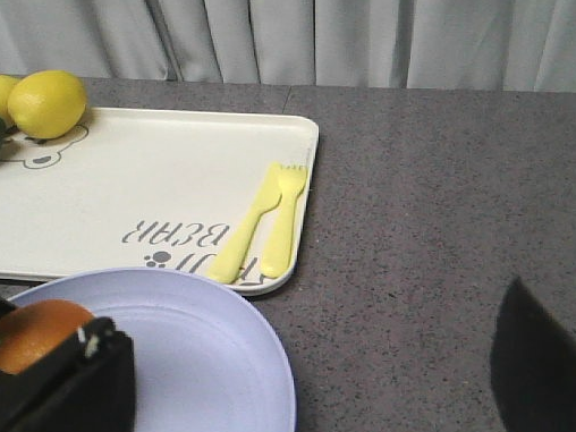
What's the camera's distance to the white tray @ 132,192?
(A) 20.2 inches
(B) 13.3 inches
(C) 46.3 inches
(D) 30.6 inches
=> A
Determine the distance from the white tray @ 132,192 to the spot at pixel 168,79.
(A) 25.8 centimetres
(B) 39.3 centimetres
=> A
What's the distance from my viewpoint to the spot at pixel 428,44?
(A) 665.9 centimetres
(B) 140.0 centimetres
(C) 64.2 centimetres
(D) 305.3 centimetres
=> C
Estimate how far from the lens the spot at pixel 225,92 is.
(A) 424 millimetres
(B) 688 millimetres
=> B
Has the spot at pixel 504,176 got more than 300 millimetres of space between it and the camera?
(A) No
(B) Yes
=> B
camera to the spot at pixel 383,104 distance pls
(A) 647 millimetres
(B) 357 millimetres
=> A
